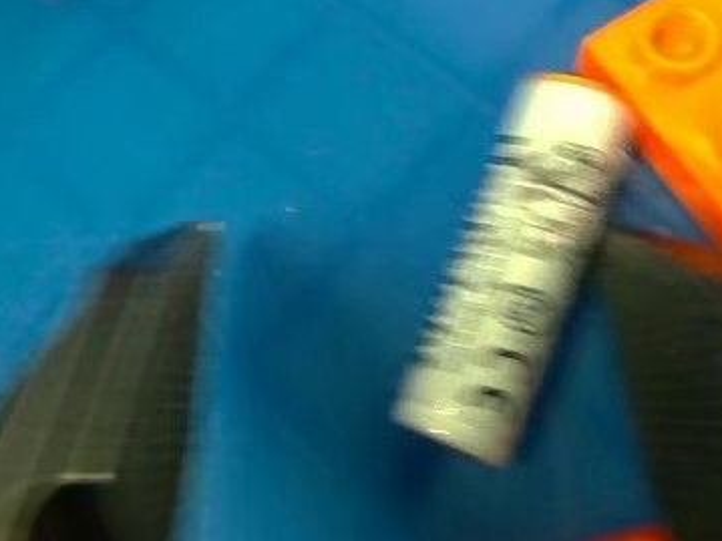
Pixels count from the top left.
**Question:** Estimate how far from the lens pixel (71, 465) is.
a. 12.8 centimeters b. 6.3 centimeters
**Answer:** b. 6.3 centimeters

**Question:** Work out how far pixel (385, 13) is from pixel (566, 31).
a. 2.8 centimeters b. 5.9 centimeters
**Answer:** a. 2.8 centimeters

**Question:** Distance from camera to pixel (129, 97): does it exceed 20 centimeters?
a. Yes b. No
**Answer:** b. No

